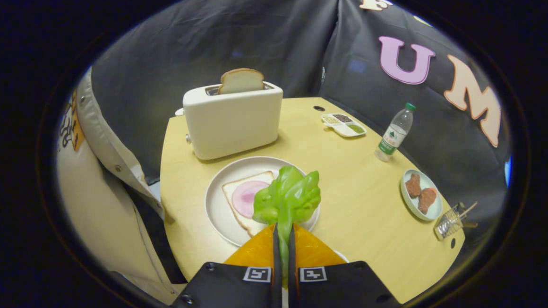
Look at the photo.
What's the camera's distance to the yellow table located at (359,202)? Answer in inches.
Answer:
It's 11.2in away.
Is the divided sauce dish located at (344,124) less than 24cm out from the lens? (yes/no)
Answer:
No.
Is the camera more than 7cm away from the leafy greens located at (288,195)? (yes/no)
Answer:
Yes.
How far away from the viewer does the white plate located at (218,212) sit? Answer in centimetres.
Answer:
Estimated at 23.9cm.
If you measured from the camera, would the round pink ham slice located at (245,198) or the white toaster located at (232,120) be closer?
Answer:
That's the round pink ham slice.
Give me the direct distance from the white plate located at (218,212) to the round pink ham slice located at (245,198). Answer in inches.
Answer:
About 2.3in apart.
